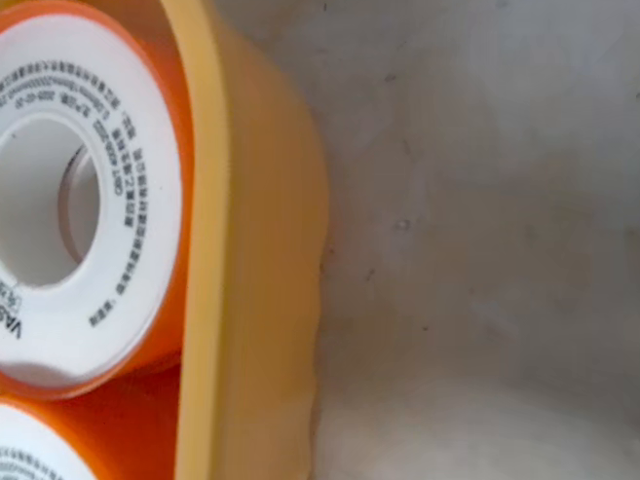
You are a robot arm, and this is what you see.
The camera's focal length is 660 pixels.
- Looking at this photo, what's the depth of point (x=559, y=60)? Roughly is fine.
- 14cm
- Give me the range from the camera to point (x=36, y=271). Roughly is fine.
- 13cm
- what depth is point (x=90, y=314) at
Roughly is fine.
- 12cm
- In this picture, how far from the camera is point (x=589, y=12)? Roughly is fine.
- 14cm
